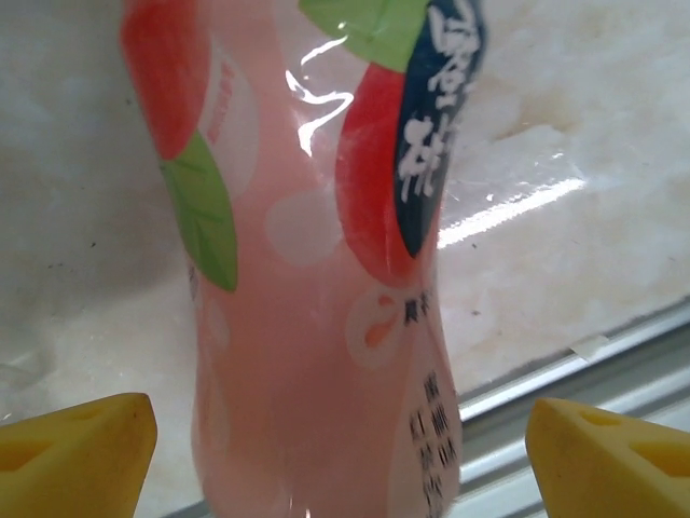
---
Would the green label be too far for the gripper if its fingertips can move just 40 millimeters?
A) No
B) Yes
B
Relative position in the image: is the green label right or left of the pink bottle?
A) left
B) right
A
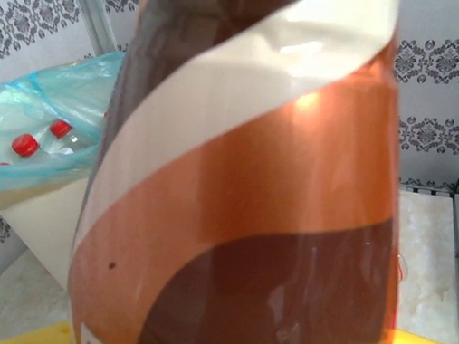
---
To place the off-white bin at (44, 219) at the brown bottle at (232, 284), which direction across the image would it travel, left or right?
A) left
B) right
B
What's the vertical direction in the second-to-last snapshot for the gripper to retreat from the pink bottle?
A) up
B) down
B
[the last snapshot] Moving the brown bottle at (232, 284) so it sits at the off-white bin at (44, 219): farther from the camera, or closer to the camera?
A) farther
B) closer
A
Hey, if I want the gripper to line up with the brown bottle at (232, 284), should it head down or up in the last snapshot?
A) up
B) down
A
